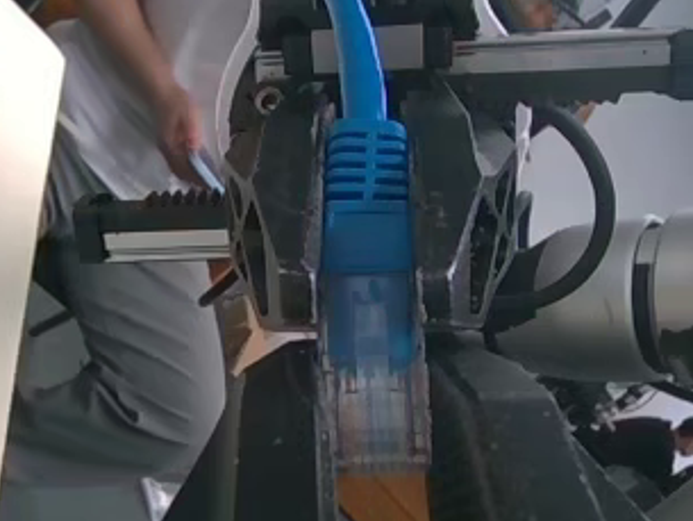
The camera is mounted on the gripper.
- plug position in the image: column 371, row 381
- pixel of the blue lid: not in frame
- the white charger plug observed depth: not in view
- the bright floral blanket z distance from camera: bright floral blanket not visible
